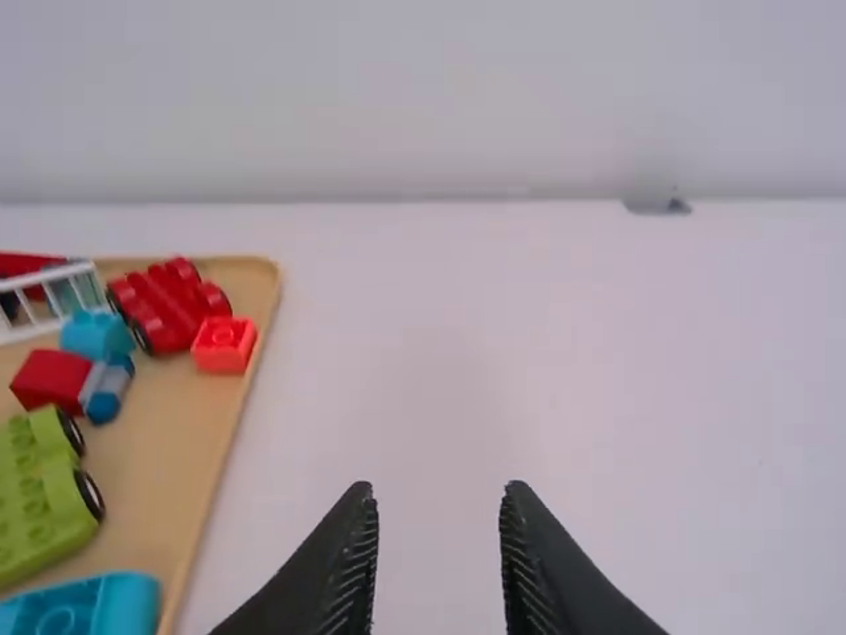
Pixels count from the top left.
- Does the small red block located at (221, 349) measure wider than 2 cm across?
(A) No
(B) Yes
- (B) Yes
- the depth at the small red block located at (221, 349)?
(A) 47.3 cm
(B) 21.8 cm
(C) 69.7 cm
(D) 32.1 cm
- (D) 32.1 cm
